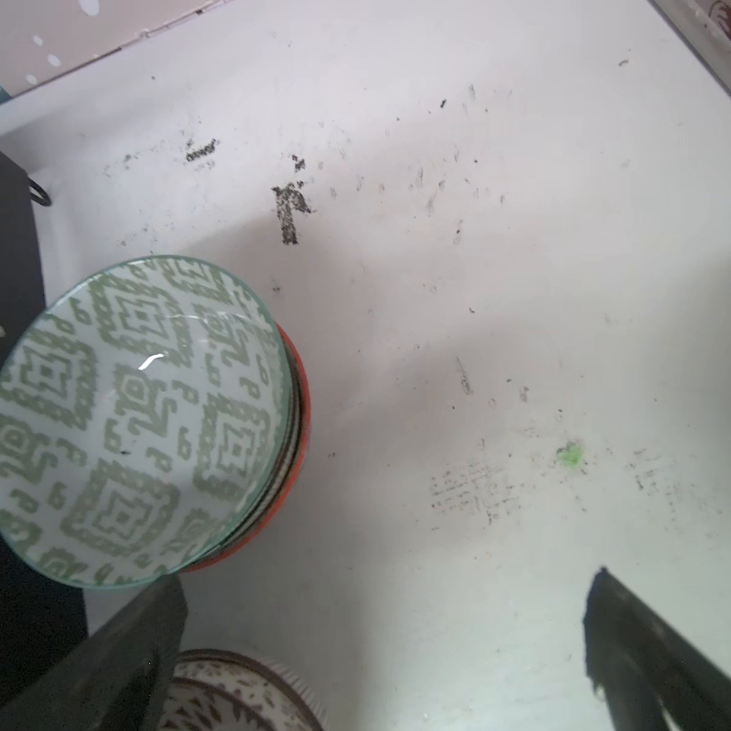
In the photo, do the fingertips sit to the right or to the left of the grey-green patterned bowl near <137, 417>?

right

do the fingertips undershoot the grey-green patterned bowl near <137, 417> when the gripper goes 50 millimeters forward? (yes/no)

yes

